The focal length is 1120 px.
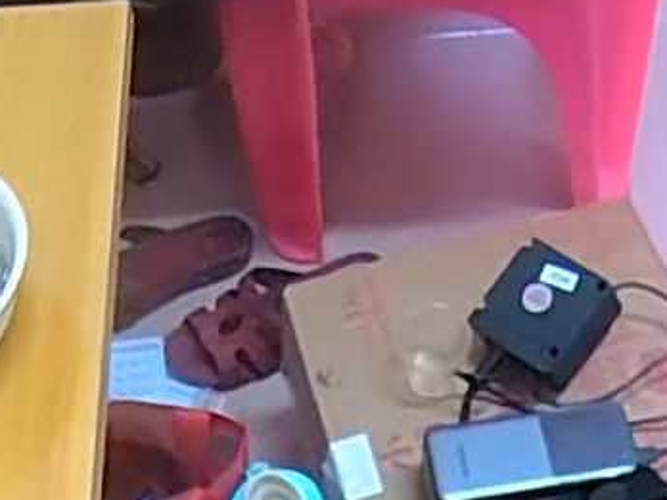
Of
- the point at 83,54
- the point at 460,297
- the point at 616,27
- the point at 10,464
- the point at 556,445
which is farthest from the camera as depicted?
the point at 616,27

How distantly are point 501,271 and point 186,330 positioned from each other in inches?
14.41

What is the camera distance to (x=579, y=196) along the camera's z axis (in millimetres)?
1138

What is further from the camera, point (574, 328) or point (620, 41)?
point (620, 41)

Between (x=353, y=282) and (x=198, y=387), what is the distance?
0.873ft

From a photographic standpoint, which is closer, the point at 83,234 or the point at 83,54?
the point at 83,234

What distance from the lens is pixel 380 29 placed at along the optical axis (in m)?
1.127

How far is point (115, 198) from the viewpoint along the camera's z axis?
54.6 centimetres

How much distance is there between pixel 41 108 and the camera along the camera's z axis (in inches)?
22.75

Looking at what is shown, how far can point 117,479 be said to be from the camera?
94.2 cm

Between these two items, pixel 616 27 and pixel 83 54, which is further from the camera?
pixel 616 27

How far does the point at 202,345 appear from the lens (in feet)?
3.382

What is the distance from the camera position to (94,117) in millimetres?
573

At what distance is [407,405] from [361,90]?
0.439 meters

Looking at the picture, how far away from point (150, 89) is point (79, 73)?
50.0 cm

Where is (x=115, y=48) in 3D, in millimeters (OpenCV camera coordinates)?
(-110, -104, 593)

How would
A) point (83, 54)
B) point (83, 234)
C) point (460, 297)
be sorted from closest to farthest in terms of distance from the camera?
point (83, 234)
point (83, 54)
point (460, 297)

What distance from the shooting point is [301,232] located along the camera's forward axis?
3.791 ft

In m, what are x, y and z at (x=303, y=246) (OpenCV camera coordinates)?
(-0.029, -0.004, 1.164)

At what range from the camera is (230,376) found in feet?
3.363

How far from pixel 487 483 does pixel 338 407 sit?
0.135m

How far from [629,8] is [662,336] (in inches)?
12.22

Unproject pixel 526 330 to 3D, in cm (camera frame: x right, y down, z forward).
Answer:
(12.7, 5.3, 73.1)
